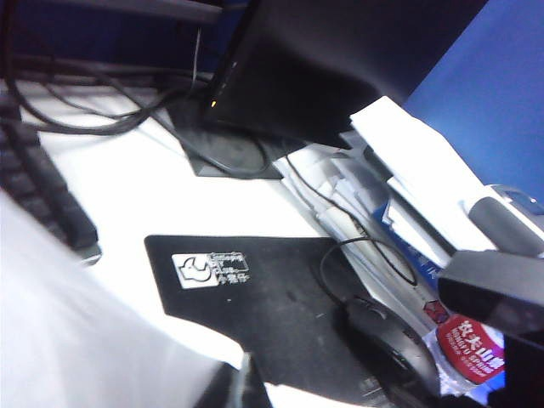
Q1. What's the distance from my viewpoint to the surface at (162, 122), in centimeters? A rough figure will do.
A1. 43cm.

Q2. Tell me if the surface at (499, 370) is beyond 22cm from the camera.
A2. Yes.

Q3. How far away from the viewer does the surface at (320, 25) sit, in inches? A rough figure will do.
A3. 16in.

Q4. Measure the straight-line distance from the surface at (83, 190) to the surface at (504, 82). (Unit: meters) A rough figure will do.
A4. 0.57m.

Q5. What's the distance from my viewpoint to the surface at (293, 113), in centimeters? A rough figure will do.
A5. 51cm.

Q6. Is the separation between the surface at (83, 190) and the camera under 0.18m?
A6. No.

